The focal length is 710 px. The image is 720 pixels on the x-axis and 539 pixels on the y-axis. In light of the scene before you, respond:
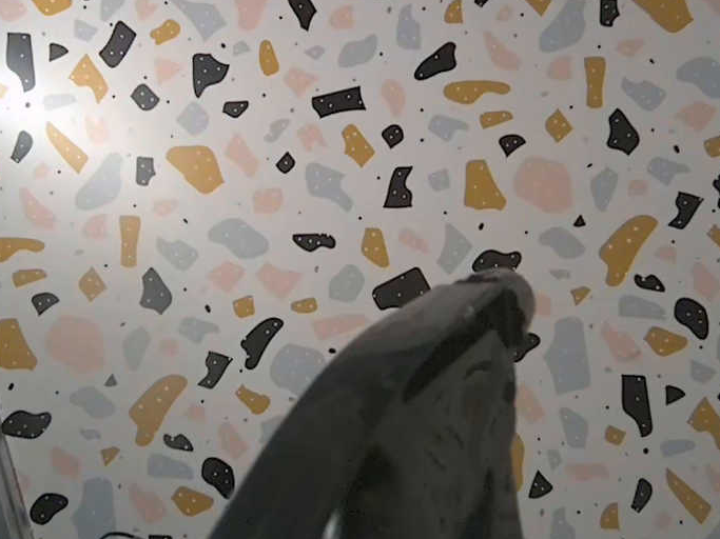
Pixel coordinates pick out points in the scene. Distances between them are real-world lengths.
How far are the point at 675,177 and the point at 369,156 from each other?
310mm

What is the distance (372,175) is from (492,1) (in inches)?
8.18

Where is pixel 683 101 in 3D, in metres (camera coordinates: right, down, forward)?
(0.327, -0.160, 0.705)

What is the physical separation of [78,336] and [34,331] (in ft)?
0.146

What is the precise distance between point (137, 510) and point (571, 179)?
0.538 metres

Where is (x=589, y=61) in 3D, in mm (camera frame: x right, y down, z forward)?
(235, -200, 710)

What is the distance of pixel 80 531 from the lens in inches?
28.74

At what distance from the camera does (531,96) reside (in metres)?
0.715

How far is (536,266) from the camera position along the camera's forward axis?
2.358 ft

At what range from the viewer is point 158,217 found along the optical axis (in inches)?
28.62

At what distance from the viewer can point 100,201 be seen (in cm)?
72.6

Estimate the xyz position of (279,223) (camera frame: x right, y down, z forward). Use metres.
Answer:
(-0.082, -0.046, 0.727)

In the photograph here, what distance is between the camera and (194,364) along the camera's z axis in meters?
0.729

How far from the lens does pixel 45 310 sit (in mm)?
726

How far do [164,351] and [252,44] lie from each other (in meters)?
0.307

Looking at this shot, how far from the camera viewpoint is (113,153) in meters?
0.726

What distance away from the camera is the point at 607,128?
0.711m

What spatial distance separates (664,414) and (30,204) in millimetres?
671
